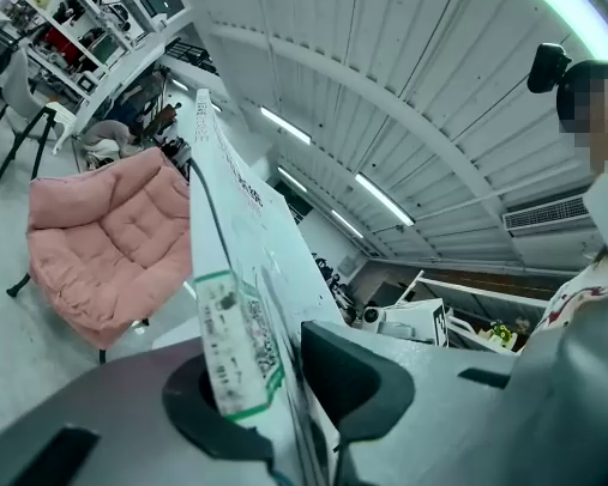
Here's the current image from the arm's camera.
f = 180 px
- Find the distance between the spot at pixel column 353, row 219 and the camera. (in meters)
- 5.05 metres
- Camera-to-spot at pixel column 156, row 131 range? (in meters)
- 3.51 metres
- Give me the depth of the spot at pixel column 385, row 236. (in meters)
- 4.74 metres
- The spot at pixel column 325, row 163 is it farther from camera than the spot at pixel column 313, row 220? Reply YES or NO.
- NO
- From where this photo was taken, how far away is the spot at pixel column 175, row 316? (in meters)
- 0.95 metres
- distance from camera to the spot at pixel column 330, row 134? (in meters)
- 2.92 metres
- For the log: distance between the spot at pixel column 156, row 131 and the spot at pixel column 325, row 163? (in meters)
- 4.70 metres
